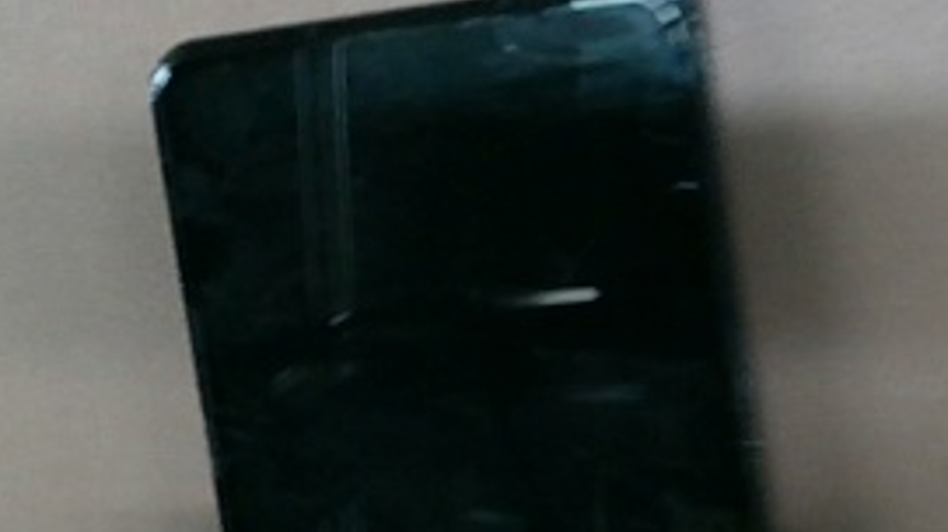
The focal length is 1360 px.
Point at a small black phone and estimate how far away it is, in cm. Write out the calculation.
Position in the image: (449, 211)
Opposite edges: (225, 526), (758, 454)
Apparent size = √((758 - 225)² + (526 - 454)²) = 538 px
True size ≈ 6.9 cm
Depth = focal length × true size / apparent size = 1360 × 6.9 / 538 = 17.4 cm
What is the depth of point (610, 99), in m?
0.164
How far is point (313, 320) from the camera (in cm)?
17.2
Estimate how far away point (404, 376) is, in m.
0.170
